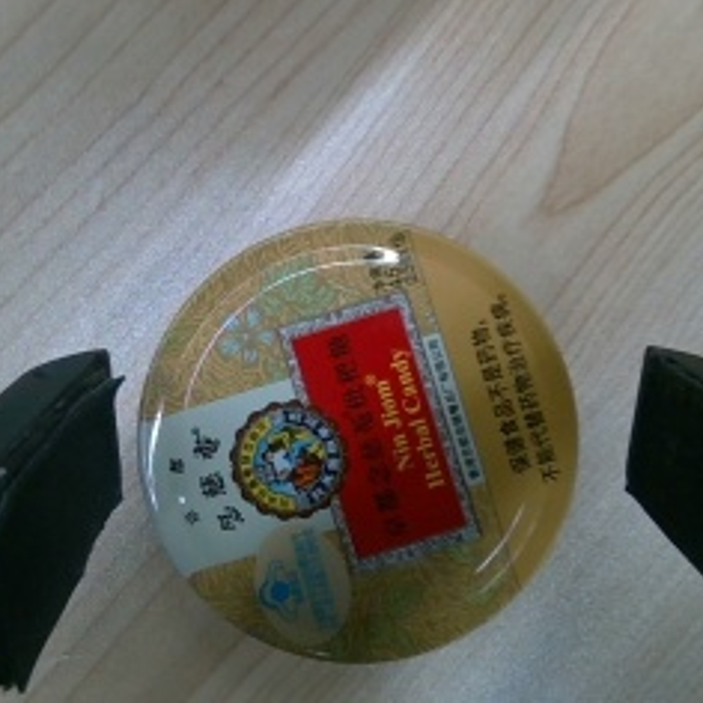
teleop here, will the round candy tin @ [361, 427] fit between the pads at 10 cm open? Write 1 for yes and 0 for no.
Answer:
1
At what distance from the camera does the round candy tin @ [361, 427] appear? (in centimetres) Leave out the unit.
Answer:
10.2
